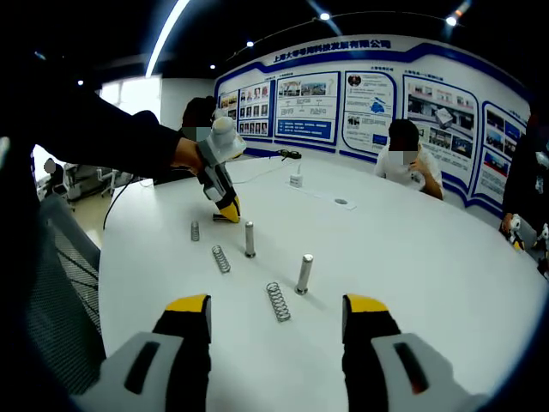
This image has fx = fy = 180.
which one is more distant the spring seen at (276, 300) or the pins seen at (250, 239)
the pins
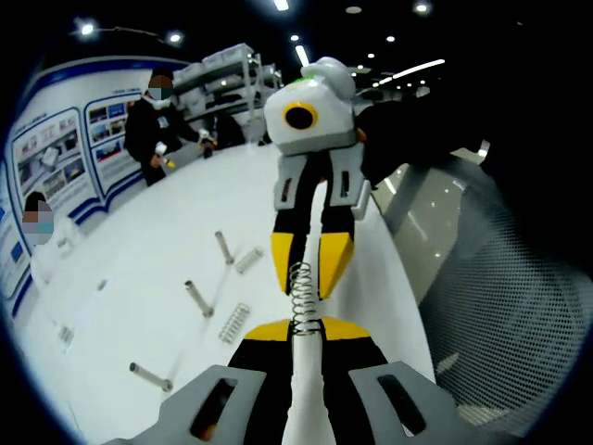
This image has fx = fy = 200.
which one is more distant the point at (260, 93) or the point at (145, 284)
the point at (260, 93)
